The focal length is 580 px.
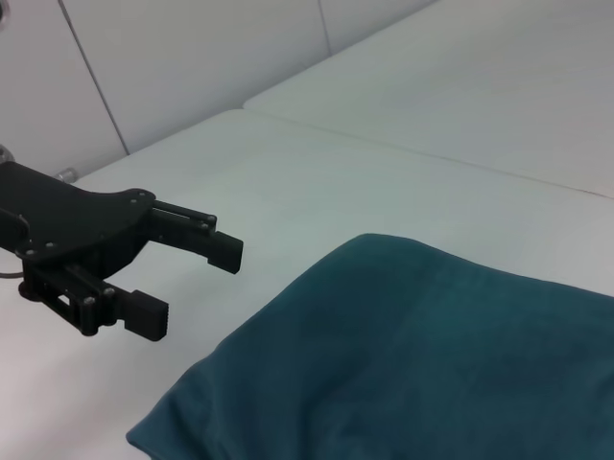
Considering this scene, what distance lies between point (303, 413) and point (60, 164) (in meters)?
0.613

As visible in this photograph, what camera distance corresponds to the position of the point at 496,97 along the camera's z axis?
676 mm

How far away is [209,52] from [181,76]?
0.187 ft

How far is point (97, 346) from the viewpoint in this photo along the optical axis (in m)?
0.467

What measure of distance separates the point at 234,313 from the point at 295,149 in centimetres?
30.0

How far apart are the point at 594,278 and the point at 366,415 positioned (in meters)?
0.185

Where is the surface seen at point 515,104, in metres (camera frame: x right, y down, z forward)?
(0.224, -0.140, 0.645)

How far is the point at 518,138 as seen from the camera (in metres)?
0.579

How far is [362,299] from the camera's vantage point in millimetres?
385

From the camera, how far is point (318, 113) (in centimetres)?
78.4

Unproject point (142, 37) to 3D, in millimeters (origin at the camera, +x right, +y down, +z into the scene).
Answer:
(-236, -270, 812)

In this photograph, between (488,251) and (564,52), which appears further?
(564,52)

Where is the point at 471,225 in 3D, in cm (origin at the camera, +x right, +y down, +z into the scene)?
(12.9, -0.5, 47.5)

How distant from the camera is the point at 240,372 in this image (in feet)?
1.145

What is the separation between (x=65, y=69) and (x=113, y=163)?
0.134m

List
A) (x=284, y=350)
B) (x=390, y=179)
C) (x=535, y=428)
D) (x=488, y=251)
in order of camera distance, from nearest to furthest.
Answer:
(x=535, y=428), (x=284, y=350), (x=488, y=251), (x=390, y=179)

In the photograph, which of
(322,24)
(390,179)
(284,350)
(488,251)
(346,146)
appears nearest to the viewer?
(284,350)

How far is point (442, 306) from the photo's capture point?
37.4 centimetres

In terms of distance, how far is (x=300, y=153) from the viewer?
0.685m

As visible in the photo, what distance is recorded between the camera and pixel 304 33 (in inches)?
37.87

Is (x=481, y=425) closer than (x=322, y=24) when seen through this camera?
Yes

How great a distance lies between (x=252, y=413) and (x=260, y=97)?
65.5 centimetres

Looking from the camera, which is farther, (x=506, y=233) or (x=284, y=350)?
(x=506, y=233)
